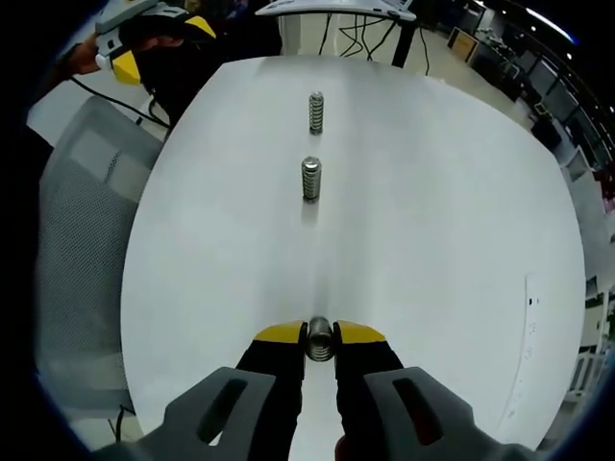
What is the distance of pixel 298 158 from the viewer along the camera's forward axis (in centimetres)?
21.5

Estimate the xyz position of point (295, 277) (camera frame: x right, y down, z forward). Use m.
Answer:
(-0.017, 0.037, 0.176)

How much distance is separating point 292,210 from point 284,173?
4.5cm

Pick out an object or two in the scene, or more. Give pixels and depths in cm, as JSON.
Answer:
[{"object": "spring", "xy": [319, 338], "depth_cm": 10.9}]

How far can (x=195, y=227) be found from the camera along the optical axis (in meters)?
0.19

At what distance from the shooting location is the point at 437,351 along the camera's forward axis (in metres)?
0.15

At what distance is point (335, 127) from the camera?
0.761ft

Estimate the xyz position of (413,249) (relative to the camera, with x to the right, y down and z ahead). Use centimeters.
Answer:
(9.8, 1.4, 18.6)

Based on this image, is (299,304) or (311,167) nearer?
(311,167)

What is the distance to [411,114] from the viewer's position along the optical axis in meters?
0.25

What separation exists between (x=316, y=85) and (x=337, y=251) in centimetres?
26.7

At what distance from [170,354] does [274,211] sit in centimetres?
19.3

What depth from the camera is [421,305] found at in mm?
169

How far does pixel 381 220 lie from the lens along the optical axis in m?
0.19

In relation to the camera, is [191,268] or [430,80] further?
[430,80]

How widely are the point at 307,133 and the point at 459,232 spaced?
0.22 metres

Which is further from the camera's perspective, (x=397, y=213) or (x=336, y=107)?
(x=336, y=107)

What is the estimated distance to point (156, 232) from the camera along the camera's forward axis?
0.607 ft
